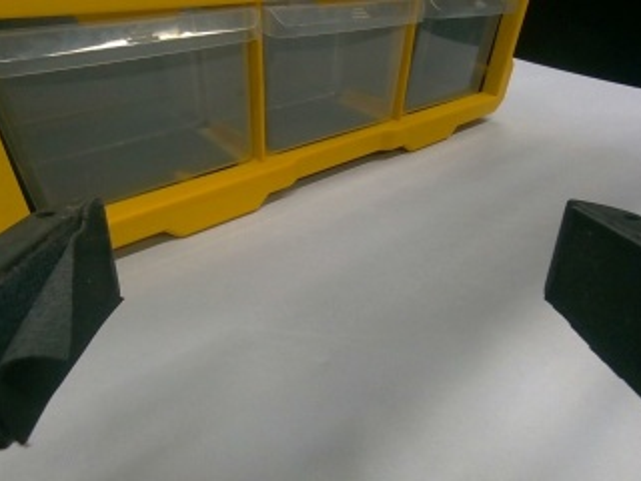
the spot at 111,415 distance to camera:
147 mm
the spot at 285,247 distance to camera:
231 mm
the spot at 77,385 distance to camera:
156 mm
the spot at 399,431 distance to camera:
149 mm
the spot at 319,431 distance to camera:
147 mm
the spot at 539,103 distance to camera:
452 mm
